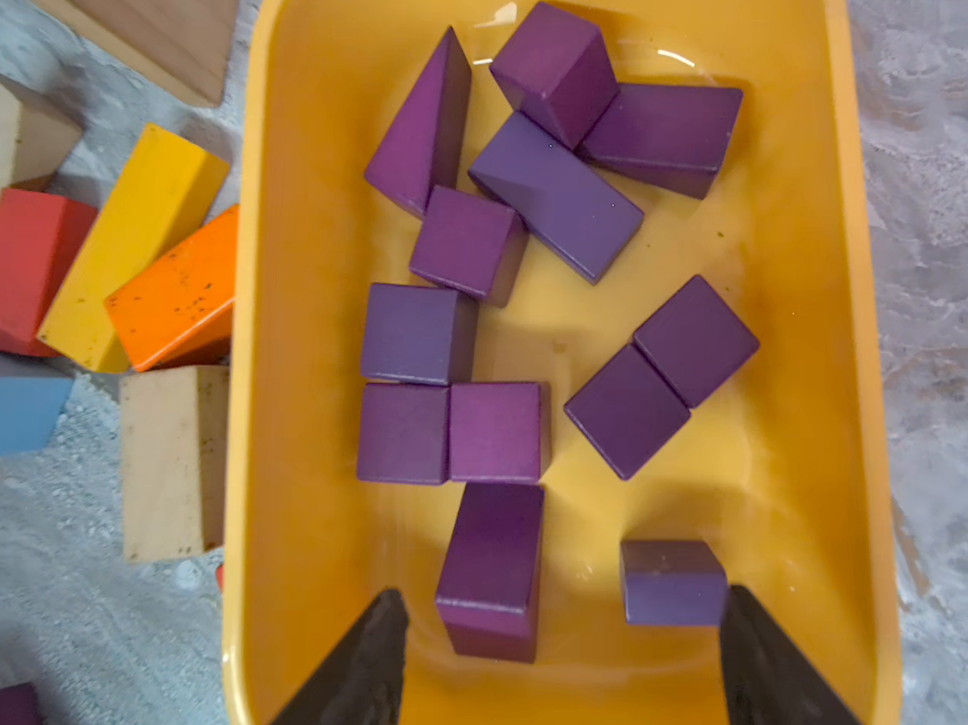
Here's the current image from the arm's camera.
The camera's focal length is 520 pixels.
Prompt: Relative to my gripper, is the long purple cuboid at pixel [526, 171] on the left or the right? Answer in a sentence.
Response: From the hand's current position, the long purple cuboid at pixel [526, 171] is to the left.

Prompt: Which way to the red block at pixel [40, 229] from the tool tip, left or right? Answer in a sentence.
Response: To center on the red block at pixel [40, 229], the arm must translate left.

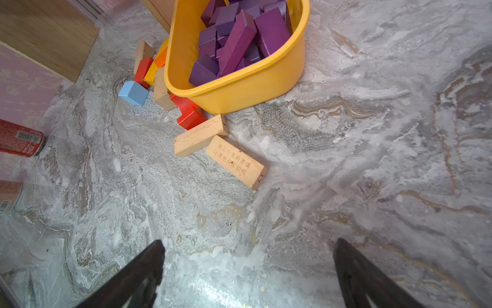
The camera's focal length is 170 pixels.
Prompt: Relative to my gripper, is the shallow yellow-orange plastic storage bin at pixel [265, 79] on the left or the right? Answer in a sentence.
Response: From the hand's current position, the shallow yellow-orange plastic storage bin is to the right.

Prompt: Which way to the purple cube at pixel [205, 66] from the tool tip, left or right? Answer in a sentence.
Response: To center on the purple cube at pixel [205, 66], the arm must translate left.

